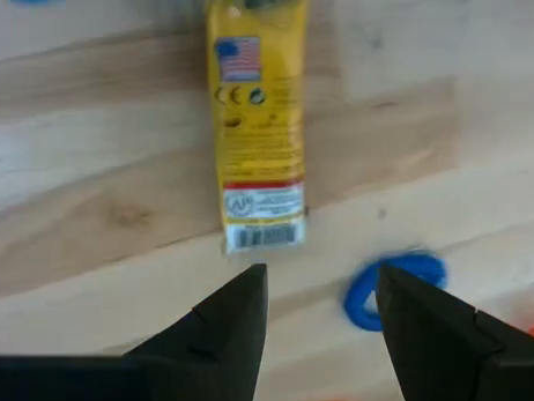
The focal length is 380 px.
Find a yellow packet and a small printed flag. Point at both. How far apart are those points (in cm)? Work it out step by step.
Yellow packet: at (256, 27), depth: about 11.5 cm
Small printed flag: at (237, 50), depth: about 11.6 cm
Difference across the image: about 0.9 cm
Depth difference = 11.6 - 11.5 = 0.1 cm
Total distance = sqrt(difference across the image^2 + depth difference^2) = sqrt(0.9^2 + 0.1^2) = 0.9 cm
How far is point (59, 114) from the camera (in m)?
0.134
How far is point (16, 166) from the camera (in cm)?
13.9
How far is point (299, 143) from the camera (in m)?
0.138
